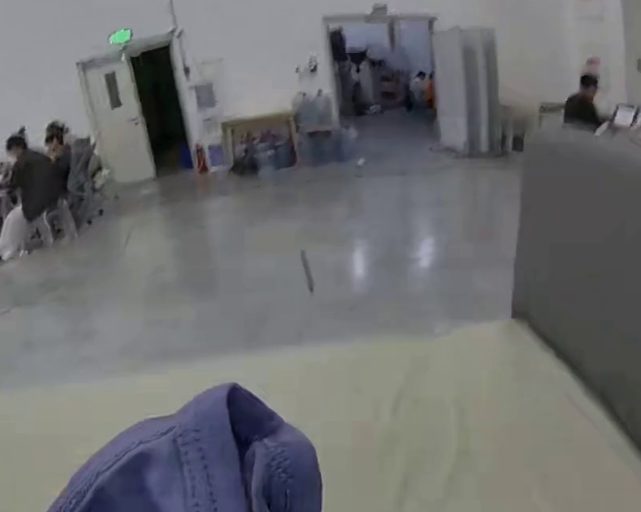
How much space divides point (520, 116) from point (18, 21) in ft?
24.449

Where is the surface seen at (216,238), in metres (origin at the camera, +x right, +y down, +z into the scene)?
(-0.823, -0.152, 3.592)

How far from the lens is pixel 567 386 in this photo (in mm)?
857

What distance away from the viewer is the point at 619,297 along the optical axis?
0.731 metres

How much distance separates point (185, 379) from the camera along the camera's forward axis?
976 mm

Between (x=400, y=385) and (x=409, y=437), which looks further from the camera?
(x=400, y=385)

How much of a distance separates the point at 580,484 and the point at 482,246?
2.600 metres

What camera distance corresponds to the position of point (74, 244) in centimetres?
409.3

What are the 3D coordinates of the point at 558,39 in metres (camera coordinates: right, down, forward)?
(4.104, -3.901, 6.753)

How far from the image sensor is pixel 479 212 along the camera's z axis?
12.542 ft

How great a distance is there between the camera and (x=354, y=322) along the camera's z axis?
217.7 cm

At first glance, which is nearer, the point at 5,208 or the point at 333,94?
the point at 5,208

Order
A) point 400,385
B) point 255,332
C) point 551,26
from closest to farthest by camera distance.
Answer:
point 400,385, point 255,332, point 551,26

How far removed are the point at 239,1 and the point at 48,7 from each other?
9.115ft

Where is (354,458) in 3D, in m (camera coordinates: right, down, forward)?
(0.066, 0.342, 0.719)

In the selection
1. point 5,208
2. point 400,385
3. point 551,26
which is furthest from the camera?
point 551,26

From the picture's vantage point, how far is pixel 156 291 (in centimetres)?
274.1

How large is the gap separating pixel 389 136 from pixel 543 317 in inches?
275.80

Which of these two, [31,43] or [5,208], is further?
[31,43]

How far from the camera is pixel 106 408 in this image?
886 mm

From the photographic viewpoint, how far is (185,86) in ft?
20.394

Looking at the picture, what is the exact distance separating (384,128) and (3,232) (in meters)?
5.936

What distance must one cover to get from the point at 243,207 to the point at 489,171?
3.030m
